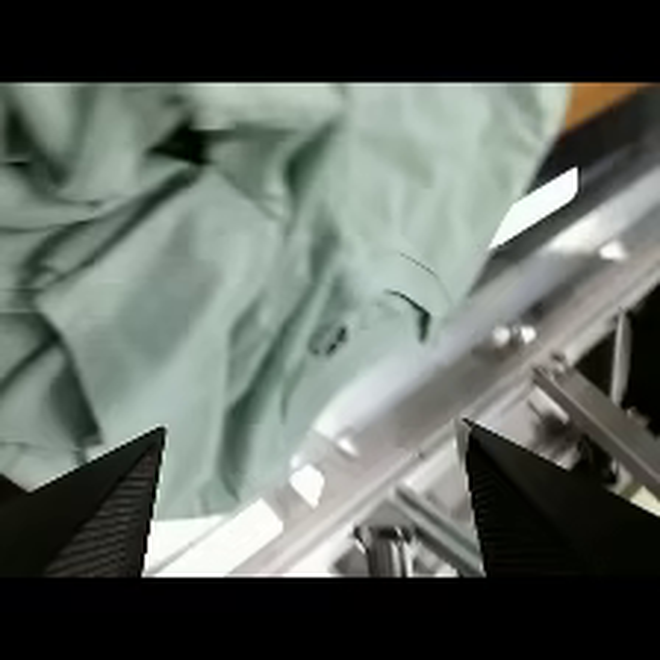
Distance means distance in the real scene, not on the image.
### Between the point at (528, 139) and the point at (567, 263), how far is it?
Approx. 0.144 metres

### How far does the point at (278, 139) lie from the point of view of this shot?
Approx. 0.350 metres

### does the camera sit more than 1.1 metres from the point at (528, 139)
Nope

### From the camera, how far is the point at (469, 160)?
Approx. 0.446 metres

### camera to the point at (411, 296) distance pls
Approx. 0.447 metres

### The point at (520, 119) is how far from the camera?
Approx. 0.466 metres

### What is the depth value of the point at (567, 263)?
Approx. 0.582 metres

